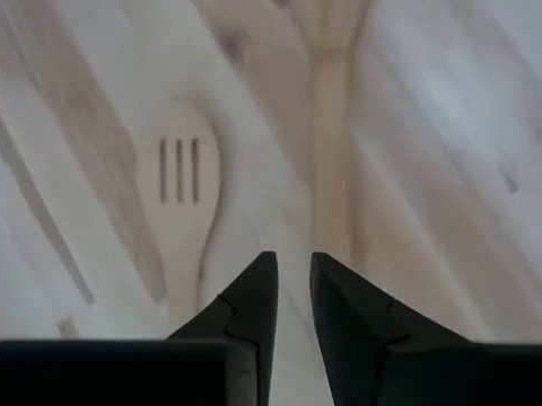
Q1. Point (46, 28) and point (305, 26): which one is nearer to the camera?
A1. point (305, 26)

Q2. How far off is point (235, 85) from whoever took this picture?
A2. 23.3cm

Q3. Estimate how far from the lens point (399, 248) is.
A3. 21.2cm

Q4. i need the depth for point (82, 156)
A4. 26.5cm

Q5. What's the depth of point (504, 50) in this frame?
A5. 19.5cm

